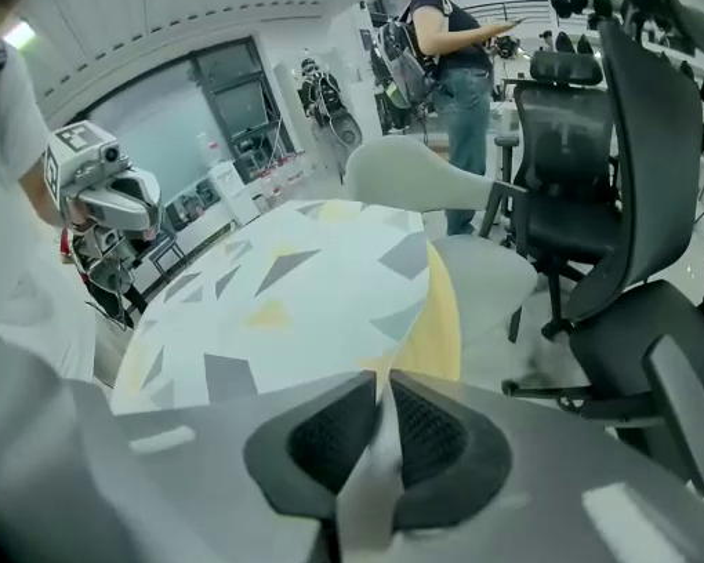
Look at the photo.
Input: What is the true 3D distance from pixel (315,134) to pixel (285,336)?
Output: 329.4 centimetres
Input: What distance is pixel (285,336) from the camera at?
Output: 22.0 centimetres
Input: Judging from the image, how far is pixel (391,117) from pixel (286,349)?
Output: 452.3 centimetres
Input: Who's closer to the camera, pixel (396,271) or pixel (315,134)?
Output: Pixel (396,271)
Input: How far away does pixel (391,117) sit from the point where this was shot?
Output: 330.4 centimetres
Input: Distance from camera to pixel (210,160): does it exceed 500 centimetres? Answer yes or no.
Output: No
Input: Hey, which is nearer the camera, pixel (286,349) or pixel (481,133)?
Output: Pixel (286,349)
